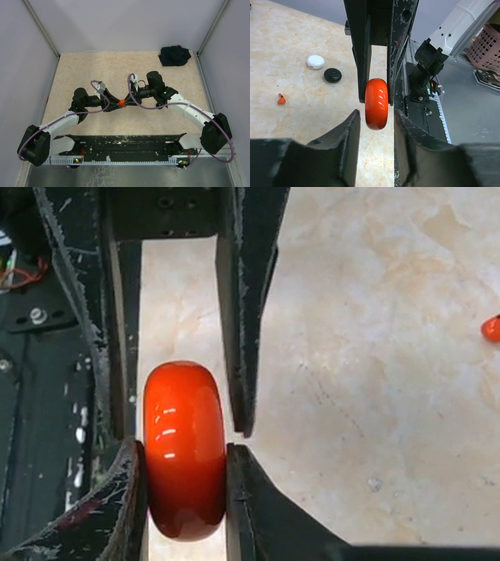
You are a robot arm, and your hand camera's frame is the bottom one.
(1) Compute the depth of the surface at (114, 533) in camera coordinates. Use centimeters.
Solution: Approximately 8.3 centimeters.
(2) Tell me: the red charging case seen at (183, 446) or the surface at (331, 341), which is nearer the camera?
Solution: The red charging case seen at (183, 446).
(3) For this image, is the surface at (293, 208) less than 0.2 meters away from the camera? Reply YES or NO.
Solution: NO.
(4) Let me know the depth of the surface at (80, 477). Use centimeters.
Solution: Approximately 38.7 centimeters.
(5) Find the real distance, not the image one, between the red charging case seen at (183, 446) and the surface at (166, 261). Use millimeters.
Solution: Approximately 353 millimeters.
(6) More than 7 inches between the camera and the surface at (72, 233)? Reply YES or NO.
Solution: NO.
